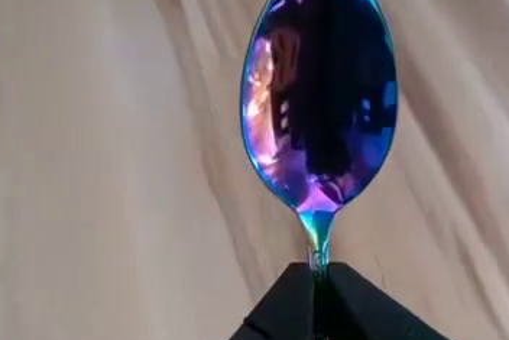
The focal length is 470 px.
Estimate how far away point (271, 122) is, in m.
0.11
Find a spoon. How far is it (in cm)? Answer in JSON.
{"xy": [318, 84], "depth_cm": 11.0}
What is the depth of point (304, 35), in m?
0.11
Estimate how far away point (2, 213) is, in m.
0.18
